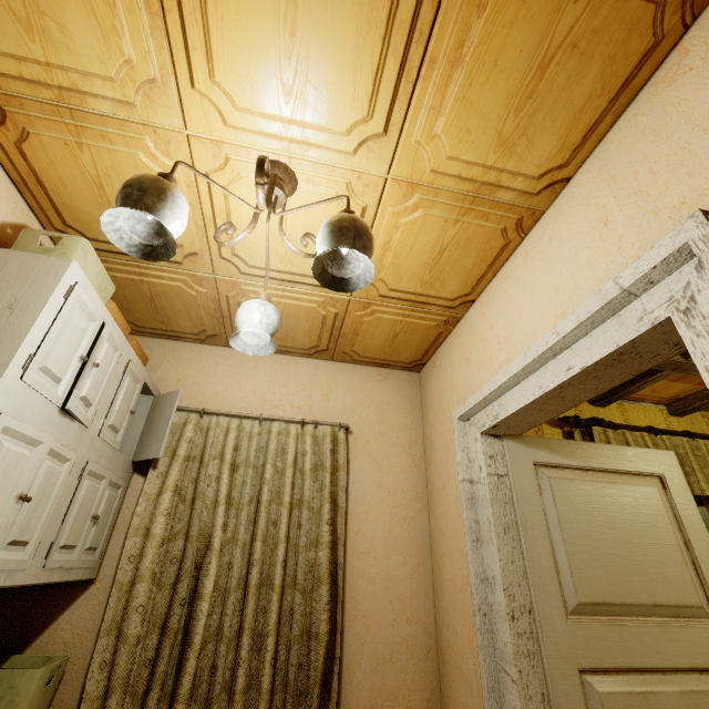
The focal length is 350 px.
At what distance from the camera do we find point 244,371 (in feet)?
9.02

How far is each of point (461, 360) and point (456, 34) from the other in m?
1.63

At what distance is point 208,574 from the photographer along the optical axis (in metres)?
1.94

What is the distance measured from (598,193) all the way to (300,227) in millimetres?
1286

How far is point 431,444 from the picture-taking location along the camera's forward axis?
261 cm

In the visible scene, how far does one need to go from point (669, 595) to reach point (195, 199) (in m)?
2.94

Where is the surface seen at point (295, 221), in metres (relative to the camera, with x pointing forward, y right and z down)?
(1.76, -0.29, -0.66)

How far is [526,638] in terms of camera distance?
1.51m

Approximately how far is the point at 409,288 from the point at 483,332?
511 millimetres

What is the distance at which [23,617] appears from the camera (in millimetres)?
1831

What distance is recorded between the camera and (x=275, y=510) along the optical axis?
2242 millimetres

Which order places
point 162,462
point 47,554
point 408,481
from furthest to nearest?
1. point 408,481
2. point 162,462
3. point 47,554

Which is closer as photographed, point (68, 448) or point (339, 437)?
point (68, 448)

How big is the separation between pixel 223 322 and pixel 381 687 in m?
2.42

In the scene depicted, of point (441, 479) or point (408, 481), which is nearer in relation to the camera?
point (441, 479)

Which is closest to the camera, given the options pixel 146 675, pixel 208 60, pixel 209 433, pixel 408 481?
pixel 208 60

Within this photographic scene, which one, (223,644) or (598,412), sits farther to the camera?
(598,412)

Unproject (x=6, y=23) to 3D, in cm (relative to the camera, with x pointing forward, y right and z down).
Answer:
(114, -112, -107)

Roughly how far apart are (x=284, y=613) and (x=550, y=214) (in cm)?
248

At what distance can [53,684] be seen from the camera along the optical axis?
1617 mm

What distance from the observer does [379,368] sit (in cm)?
301

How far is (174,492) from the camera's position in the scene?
2.15 meters

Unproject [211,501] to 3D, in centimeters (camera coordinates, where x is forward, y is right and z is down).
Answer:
(212, -86, 88)
